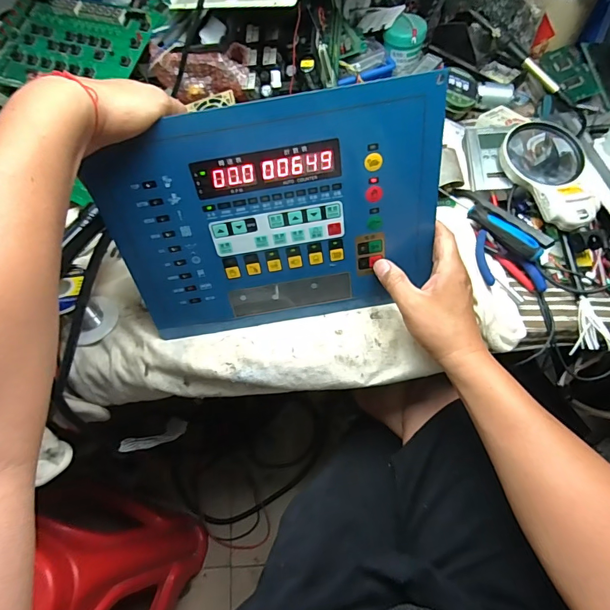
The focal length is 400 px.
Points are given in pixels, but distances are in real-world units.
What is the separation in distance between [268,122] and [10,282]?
0.224 m

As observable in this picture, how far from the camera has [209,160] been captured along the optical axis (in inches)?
13.23

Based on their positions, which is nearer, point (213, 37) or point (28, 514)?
point (28, 514)

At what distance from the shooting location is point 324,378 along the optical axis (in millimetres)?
444

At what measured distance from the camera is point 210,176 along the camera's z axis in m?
0.344

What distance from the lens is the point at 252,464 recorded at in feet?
3.289

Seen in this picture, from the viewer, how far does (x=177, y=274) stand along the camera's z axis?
0.403 meters

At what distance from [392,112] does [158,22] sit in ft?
1.258

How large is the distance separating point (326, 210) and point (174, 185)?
0.451ft

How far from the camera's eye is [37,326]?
199mm

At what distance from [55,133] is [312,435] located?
36.41 inches

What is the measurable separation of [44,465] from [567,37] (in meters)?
0.913

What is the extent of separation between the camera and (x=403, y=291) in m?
0.384

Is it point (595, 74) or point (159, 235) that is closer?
point (159, 235)

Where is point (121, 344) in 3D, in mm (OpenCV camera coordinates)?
(-206, 44, 447)

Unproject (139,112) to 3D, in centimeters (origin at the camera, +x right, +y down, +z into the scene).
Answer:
(-12.2, -14.3, 29.4)

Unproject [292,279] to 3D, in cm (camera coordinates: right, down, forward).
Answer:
(-1.3, -2.7, 42.1)

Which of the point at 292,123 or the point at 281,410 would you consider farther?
the point at 281,410

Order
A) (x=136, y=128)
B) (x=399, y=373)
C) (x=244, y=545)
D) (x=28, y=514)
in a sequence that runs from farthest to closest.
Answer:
(x=244, y=545)
(x=399, y=373)
(x=136, y=128)
(x=28, y=514)

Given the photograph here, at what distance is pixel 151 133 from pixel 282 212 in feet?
0.414

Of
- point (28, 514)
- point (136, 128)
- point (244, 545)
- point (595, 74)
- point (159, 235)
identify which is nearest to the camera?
point (28, 514)

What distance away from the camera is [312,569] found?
39.8 centimetres

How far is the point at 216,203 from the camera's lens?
14.18 inches
